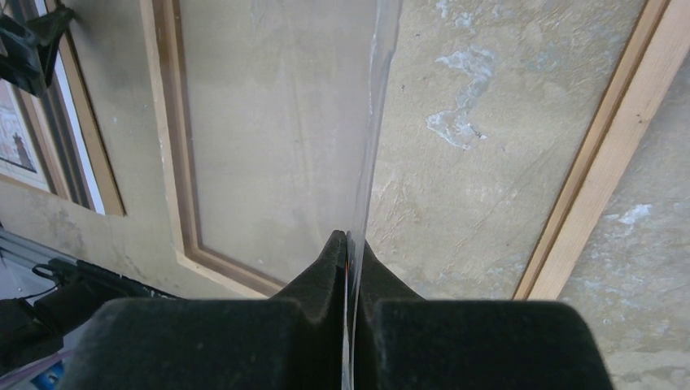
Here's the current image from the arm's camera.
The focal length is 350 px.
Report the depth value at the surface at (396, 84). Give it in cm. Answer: Around 22.5 centimetres.
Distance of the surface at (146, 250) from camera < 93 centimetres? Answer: yes
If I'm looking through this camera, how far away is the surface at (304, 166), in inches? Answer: The surface at (304, 166) sits about 11.1 inches away.
